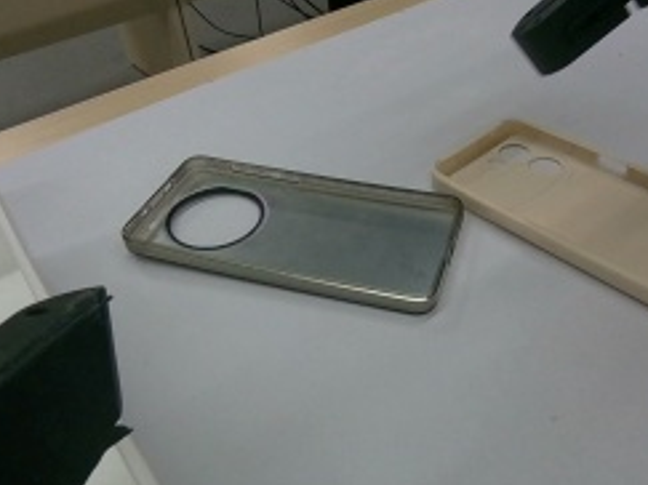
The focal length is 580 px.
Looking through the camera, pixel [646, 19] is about 48 centimetres away.
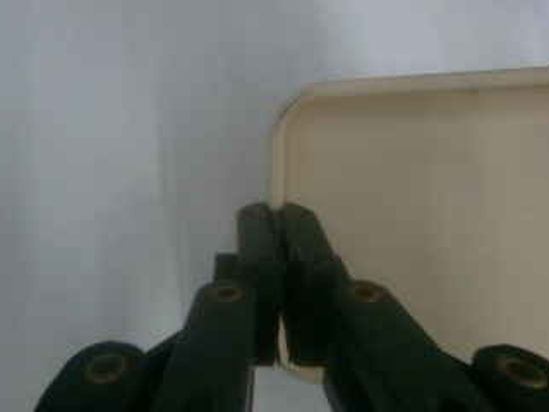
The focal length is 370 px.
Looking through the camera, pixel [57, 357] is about 12 centimetres away.
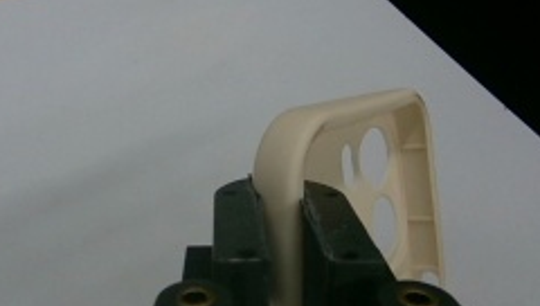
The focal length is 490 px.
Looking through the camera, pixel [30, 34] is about 30 centimetres away.
